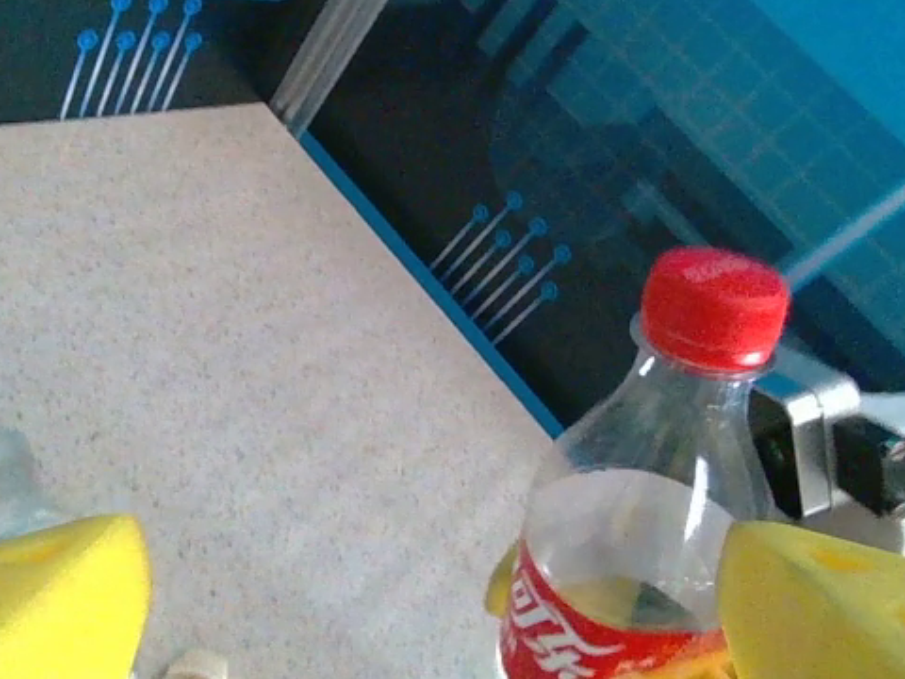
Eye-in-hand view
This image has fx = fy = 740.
[request] Imagine someone sliding the red cap located at (715, 304) over to the orange-red label. Right or left, in the image?
A: left
B: right
[reply] A
[request] what vertical direction in the picture gets the gripper closer to the orange-red label, down or up?
A: up
B: down
[reply] B
[request] Relative to the photo, should the orange-red label be pushed down or up so it arrives at the red cap located at (715, 304)?
A: down
B: up
[reply] B
